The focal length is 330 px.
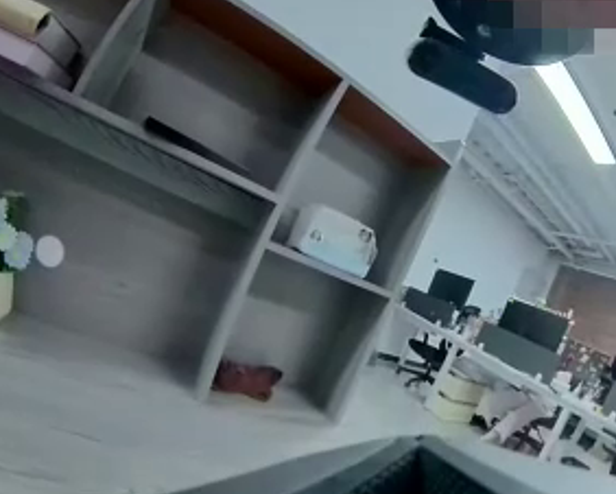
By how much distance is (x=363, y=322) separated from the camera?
60.7cm

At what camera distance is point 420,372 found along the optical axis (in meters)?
3.257

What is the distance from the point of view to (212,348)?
496 millimetres

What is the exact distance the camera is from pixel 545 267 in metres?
4.232

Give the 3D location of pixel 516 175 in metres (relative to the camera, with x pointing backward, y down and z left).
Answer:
(-3.308, -0.909, -2.376)

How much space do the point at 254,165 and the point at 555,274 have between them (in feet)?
18.281

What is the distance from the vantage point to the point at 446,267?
3731 mm

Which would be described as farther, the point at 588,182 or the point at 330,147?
the point at 588,182

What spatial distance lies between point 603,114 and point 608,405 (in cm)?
213.2

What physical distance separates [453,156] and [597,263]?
5.145 metres

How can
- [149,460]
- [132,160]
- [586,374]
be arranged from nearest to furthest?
[149,460], [132,160], [586,374]

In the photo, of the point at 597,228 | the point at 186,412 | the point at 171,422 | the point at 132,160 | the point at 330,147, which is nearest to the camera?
the point at 171,422

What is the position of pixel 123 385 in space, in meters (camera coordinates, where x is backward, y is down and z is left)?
(-0.448, 0.187, 0.273)

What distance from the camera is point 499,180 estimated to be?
3.478 metres

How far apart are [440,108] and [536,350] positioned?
6.844 feet

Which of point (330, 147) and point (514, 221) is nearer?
point (330, 147)

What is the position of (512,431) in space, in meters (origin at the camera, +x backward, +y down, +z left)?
(-1.985, 1.470, -1.533)

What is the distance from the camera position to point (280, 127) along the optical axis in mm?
574

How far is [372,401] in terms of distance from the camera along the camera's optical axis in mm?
2463

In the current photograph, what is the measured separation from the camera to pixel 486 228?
149.75 inches

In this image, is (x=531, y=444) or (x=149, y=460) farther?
(x=531, y=444)

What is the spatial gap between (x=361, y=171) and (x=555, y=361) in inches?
82.78

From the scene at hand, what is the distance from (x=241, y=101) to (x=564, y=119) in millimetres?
2726
